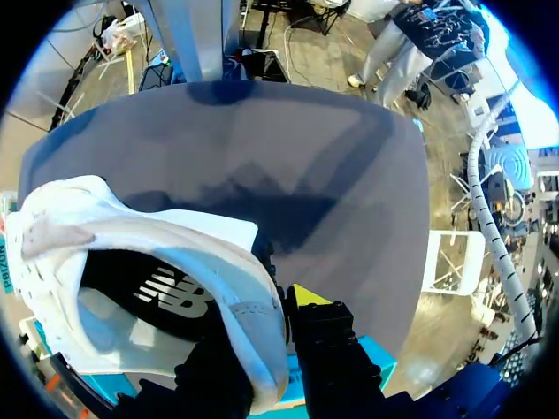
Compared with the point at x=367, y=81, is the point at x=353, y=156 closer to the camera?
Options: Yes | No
Yes
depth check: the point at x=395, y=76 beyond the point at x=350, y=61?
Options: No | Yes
No
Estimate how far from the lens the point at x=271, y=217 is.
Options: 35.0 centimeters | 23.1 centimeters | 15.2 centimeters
35.0 centimeters
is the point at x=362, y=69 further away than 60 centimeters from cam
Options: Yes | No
Yes
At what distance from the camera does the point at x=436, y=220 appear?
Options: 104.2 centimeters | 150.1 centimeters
150.1 centimeters
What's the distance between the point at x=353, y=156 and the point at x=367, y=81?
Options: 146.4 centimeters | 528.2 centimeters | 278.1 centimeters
146.4 centimeters
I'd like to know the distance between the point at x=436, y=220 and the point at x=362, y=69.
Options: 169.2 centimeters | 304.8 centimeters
169.2 centimeters
